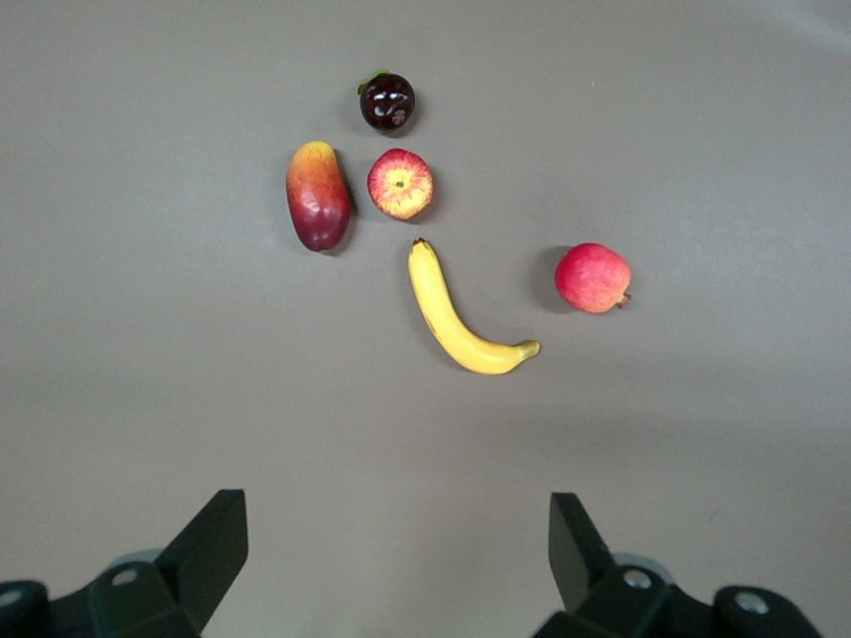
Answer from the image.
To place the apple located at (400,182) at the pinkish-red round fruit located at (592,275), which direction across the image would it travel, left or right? Right.
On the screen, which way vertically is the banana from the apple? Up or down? Down.
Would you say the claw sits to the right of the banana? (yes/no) No.
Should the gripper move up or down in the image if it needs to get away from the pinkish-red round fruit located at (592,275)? Down.
